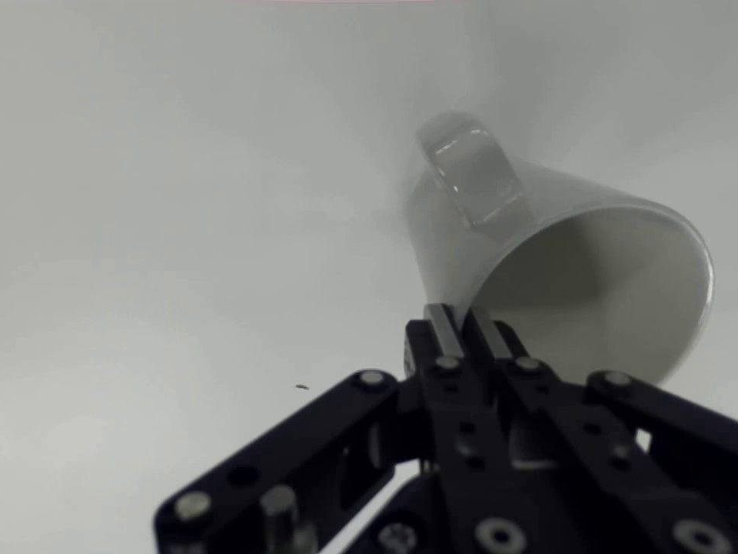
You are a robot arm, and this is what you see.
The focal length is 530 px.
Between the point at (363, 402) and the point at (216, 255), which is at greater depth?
point at (216, 255)

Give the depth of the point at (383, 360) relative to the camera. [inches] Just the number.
11.8

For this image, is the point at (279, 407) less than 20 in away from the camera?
yes

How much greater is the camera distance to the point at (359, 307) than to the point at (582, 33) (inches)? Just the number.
2.0

